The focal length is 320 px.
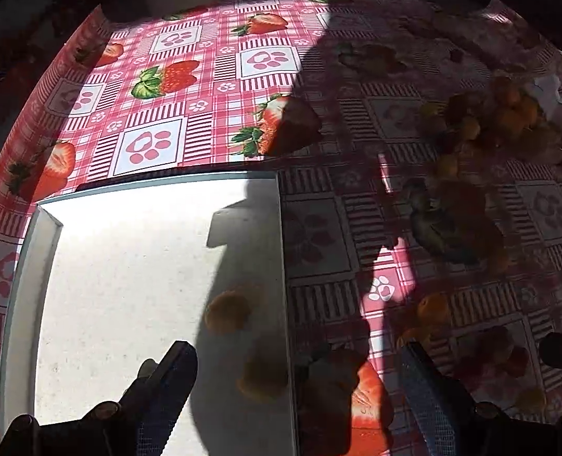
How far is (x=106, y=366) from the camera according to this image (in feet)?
0.58

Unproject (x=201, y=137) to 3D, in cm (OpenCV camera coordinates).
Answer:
(-7.3, -8.4, 28.0)

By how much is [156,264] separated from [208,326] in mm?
60

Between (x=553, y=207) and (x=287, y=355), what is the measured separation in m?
0.29

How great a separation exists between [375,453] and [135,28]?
63.5cm

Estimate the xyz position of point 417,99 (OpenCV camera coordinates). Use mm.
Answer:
(143, -142, 304)

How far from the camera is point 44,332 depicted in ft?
0.62

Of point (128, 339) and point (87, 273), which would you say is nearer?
point (128, 339)

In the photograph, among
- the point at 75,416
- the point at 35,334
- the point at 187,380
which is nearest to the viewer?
the point at 187,380

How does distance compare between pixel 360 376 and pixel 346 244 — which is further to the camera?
pixel 346 244

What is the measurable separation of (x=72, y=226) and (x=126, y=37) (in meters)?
0.38

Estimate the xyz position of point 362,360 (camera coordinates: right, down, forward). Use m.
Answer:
(0.049, 0.080, 0.179)

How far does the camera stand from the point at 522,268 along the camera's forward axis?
20.2cm

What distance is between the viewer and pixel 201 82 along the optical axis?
327mm

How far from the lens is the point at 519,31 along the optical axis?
39.2 cm

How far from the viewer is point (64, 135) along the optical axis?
0.972 ft

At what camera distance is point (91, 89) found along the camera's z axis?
0.34 meters

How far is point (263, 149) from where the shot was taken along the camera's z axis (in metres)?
0.27

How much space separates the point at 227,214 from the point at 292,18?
1.188ft

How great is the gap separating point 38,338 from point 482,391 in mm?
324

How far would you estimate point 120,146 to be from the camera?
28.3cm

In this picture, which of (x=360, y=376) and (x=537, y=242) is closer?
(x=360, y=376)

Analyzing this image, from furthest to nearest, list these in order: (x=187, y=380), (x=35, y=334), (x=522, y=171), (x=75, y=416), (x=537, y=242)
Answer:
(x=522, y=171) > (x=537, y=242) > (x=35, y=334) > (x=75, y=416) > (x=187, y=380)
